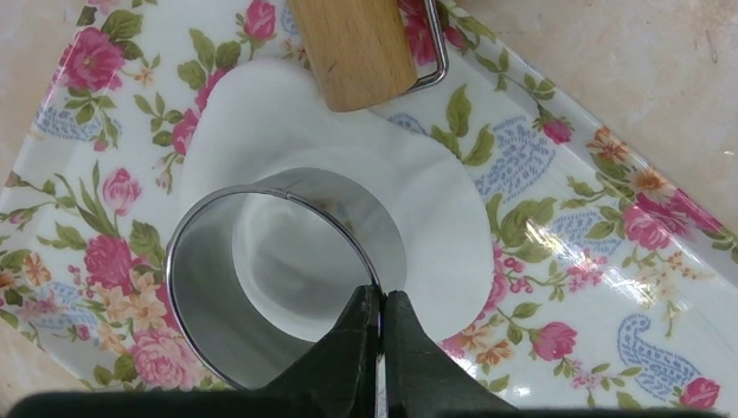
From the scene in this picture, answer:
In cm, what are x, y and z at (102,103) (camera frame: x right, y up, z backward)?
(-10.5, 4.1, -20.5)

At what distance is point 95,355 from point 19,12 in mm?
146

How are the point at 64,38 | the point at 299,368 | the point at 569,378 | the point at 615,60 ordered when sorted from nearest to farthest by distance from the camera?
the point at 299,368 < the point at 615,60 < the point at 569,378 < the point at 64,38

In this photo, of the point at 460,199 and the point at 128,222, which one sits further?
the point at 128,222

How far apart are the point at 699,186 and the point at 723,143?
0.01m

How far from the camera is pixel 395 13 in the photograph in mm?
145

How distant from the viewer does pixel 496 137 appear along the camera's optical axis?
0.17 meters

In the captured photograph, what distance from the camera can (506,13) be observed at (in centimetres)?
16.6

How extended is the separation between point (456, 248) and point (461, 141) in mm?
37

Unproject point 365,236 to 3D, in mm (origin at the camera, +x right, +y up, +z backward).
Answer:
(-1, -9, -160)

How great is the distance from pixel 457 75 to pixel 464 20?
2.1 centimetres

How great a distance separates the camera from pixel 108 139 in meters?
0.21

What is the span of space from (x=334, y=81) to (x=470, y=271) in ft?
0.27

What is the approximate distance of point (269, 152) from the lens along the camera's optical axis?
0.599ft

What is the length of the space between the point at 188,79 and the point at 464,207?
112 millimetres

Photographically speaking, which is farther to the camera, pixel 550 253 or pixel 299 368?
pixel 550 253

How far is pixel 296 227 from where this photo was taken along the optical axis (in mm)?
181

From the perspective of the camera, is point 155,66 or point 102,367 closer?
point 155,66

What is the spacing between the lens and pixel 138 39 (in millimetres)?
195

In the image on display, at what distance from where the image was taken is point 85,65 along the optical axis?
0.19 m

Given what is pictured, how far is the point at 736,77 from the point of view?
0.15 m

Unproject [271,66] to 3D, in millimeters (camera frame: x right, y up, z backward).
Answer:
(-32, 47, -175)

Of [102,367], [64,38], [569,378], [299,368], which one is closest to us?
[299,368]
